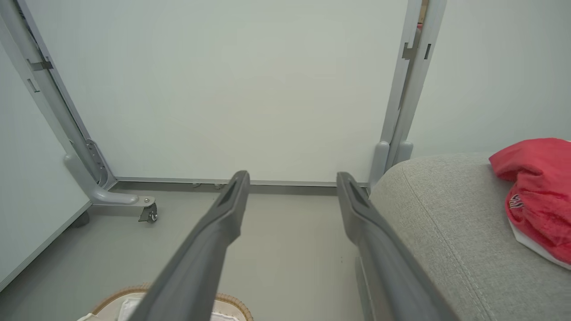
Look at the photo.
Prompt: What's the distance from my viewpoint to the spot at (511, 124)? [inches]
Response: I'd estimate 23.5 inches.

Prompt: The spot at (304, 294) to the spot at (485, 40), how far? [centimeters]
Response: Around 74.5 centimeters, point to point.

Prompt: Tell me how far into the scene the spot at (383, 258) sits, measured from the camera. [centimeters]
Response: Estimated at 6.6 centimeters.

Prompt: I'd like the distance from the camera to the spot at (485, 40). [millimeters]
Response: 499 millimeters, roughly.

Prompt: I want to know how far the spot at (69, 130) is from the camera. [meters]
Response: Estimated at 0.663 meters.

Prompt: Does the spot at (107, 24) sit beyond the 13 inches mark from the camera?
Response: yes

